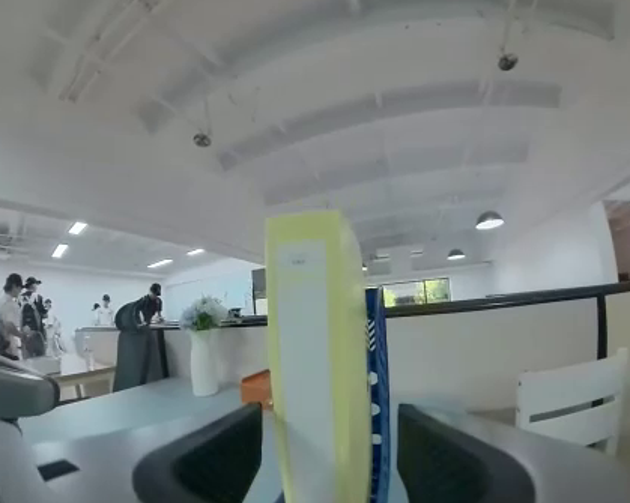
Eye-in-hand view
The distance between the lens and the surface at (233, 219) is 4.28 meters.
The distance from the camera to the surface at (336, 180) is 4.51 meters.
Behind the surface at (208, 298), at a greater camera distance, sits the surface at (397, 144), by 2.78 meters.
In this image, the depth of the surface at (478, 209) is roughly 4.54 meters.
